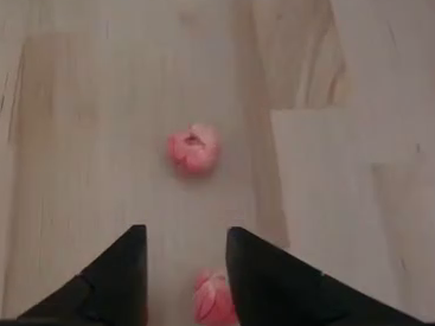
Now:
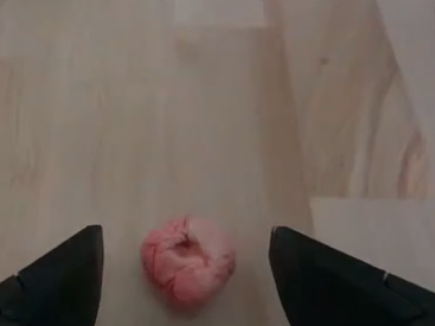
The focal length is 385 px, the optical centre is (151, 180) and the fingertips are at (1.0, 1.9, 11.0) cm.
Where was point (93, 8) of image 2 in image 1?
out of view
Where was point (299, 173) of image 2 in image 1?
[263, 96]
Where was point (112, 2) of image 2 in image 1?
out of view
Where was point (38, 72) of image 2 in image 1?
[86, 43]
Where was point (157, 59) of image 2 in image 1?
[165, 27]
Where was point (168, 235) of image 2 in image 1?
[181, 133]
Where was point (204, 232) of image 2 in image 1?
[202, 131]
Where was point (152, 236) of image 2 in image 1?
[171, 135]
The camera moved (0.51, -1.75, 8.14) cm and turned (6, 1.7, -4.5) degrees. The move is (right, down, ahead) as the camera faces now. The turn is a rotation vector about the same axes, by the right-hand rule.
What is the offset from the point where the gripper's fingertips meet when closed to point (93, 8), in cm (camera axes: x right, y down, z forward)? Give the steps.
In image 1: out of view, so can't triangulate
Depth ≈ 17.3 cm
Right of the camera = (x - centre x) · depth / focal length = (93 - 151) · 17.3 / 385 = -2.6 cm
Down from the camera = (y - centre y) · depth / focal length = (8 - 180) · 17.3 / 385 = -7.7 cm
From the fingertips = (right, down, depth) - fingertips = (-2.6, -7.7, 17.3) - (1.0, 1.9, 11.0) = (-3.6, -9.6, 6.3) cm
Between the fingers? no
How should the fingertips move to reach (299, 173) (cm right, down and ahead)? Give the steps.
In image 1: (263, 96)
Lens distortion: small
Without the rotation = (263, 96) rotated by (-6, -1.7, 4.5) degrees = (254, 146)
Parallax in x = 254 - 299 = -45 px
Pixels from centre = 254 - 151 = 103 px
Depth = (focal length · move right - pixels from centre · move ahead) / parallax = (385 · 0.51 - 103 · 8.14) / (-45) = (196.35 - 838.42) / (-45) = -642.07 / (-45) = 14.3 cm
Right of the camera = (x - centre x) · depth / focal length = (299 - 151) · 14.3 / 385 = 5.5 cm
Down from the camera = (y - centre y) · depth / focal length = (173 - 180) · 14.3 / 385 = -0.3 cm
From the fingertips = (right, down, depth) - fingertips = (5.5, -0.3, 14.3) - (1.0, 1.9, 11.0) = (4.5, -2.2, 3.3) cm
Between the fingers? no
